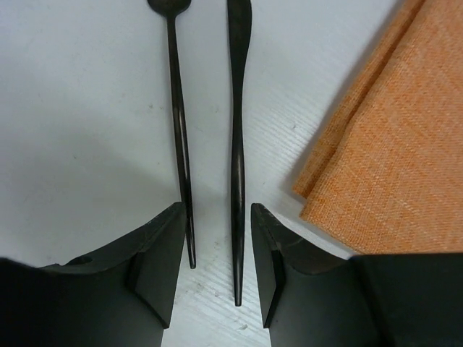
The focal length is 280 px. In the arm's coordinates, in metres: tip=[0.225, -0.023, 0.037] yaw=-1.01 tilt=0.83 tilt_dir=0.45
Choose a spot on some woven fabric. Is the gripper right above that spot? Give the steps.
Woven fabric: pixel (380, 182)
Spot straight below the gripper: (218, 199)
Gap right in the picture ~ 0.100 m
Gap up in the picture ~ 0.010 m
Picture right, in the arm's axes = (cos(yaw), sin(yaw)) = (cos(-1.01), sin(-1.01)) = (0.532, -0.847)
Picture up, in the arm's axes = (-sin(yaw), cos(yaw)) = (0.847, 0.532)
Move = gap right * picture right + gap up * picture up = 0.100 * (0.532, -0.847) + 0.010 * (0.847, 0.532) = (0.062, -0.079) m
New position = tip + move = (0.225, -0.023) + (0.062, -0.079) = (0.287, -0.102) m
Length of the move = sqrt(0.062**2 + (-0.079)**2) = 0.100 m
Lined up (within 0.02 m)? 0.100 >= 0.02, so no
